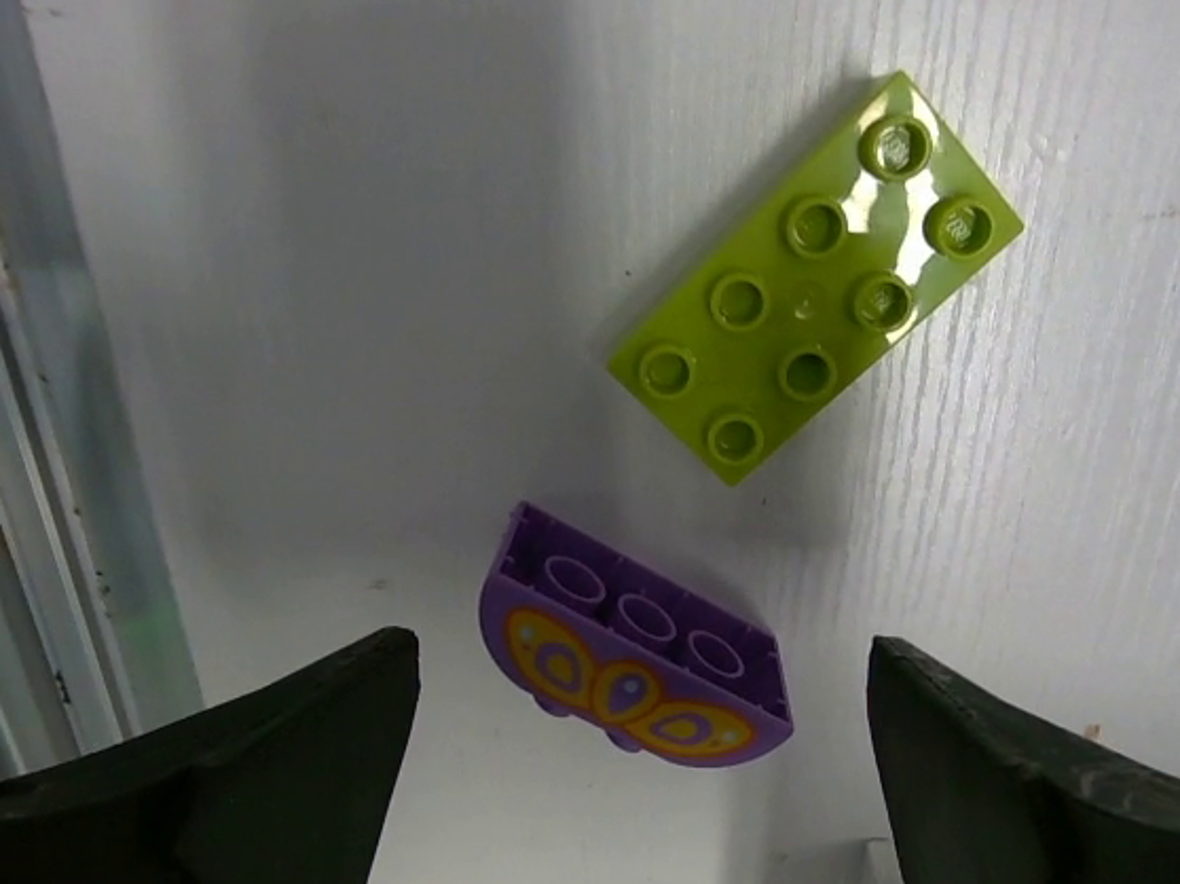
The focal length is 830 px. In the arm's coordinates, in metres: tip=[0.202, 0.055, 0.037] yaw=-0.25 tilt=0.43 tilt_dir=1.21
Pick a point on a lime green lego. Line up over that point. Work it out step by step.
Lime green lego: at (885, 221)
Where the gripper would land: (629, 535)
Gap right in the image ≈ 0.041 m
Gap up in the image ≈ 0.065 m
Image right, in the arm's axes = (cos(yaw), sin(yaw)) = (cos(-0.25), sin(-0.25)) = (0.969, -0.247)
Image up, in the arm's axes = (-sin(yaw), cos(yaw)) = (0.247, 0.969)
Move = gap right × image right + gap up × image up = 0.041 × (0.969, -0.247) + 0.065 × (0.247, 0.969) = (0.056, 0.053) m
Target = tip + move = (0.202, 0.055) + (0.056, 0.053) = (0.258, 0.108) m
Length of the move = √(0.056² + 0.053²) = 0.077 m
Lined up before moving (within 0.02 m)? 0.077 ≥ 0.02, so no
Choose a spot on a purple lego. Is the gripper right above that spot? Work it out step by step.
Purple lego: at (603, 639)
Where the gripper would land: (629, 535)
Gap right in the image ≈ -0.005 m
Gap up in the image ≈ -0.005 m
Image right, in the arm's axes = (cos(yaw), sin(yaw)) = (cos(-0.25), sin(-0.25)) = (0.969, -0.247)
Image up, in the arm's axes = (-sin(yaw), cos(yaw)) = (0.247, 0.969)
Move = gap right × image right + gap up × image up = -0.005 × (0.969, -0.247) + (-0.005) × (0.247, 0.969) = (-0.006, -0.004) m
Target = tip + move = (0.202, 0.055) + (-0.006, -0.004) = (0.196, 0.051) m
Length of the move = √((-0.006)² + (-0.004)²) = 0.007 m
Lined up (within 0.02 m)? 0.007 < 0.02, so yes
